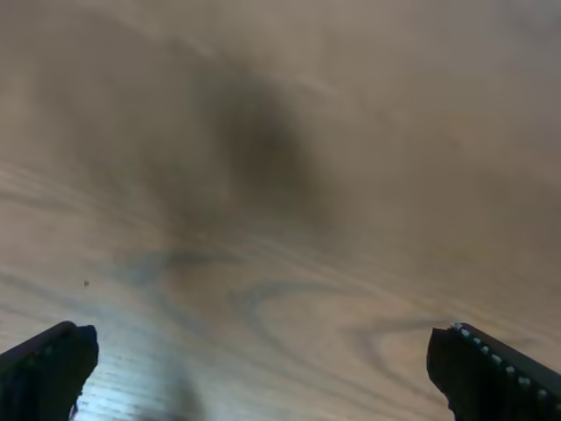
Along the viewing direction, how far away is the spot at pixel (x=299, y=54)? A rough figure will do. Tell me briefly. It's roughly 401 millimeters from the lens.
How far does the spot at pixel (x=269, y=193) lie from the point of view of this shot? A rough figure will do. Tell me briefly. Around 353 millimeters.
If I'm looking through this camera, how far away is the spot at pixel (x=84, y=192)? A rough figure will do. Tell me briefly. The depth is 311 millimeters.
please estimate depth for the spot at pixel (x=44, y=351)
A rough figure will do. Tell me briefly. 78 millimeters from the camera.
